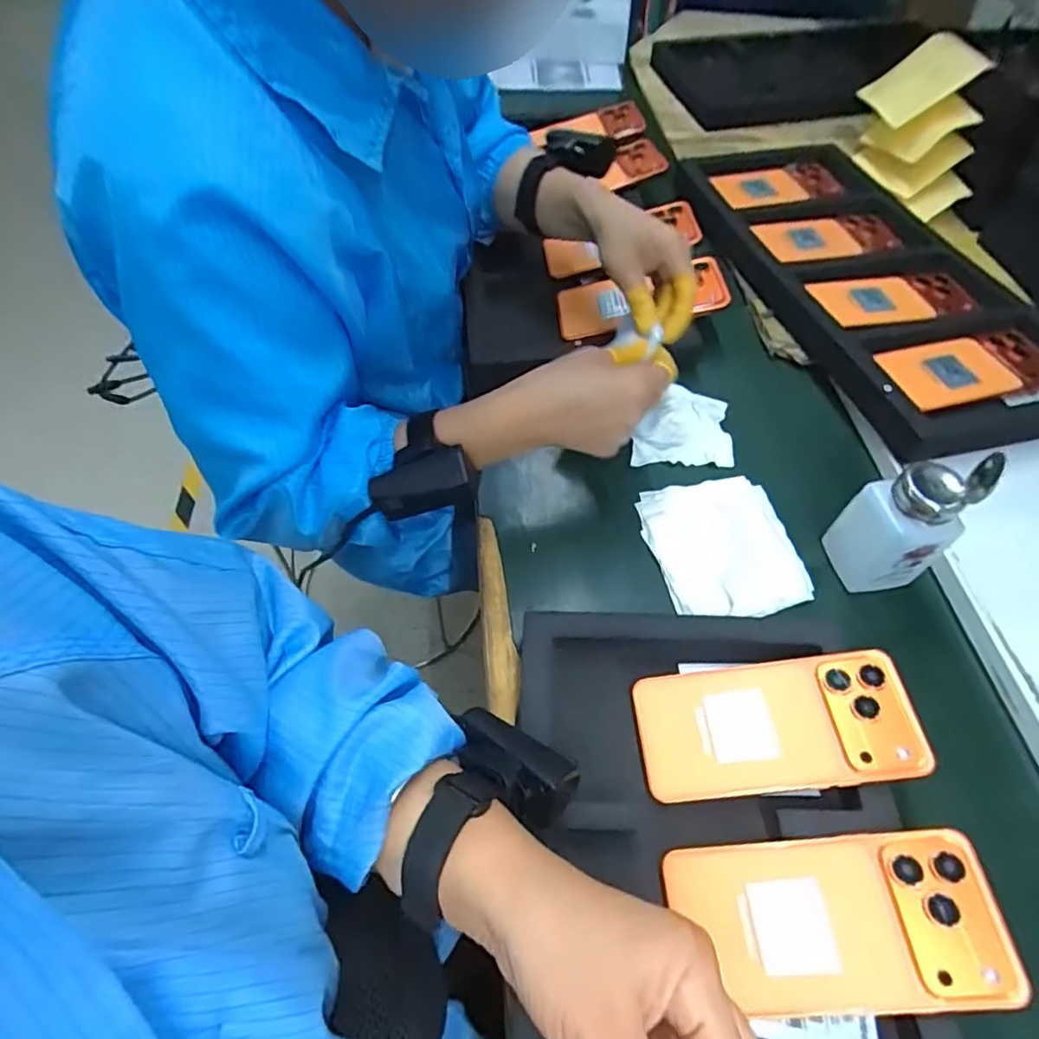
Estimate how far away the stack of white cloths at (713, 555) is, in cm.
47.1
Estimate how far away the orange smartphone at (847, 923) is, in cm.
31.0
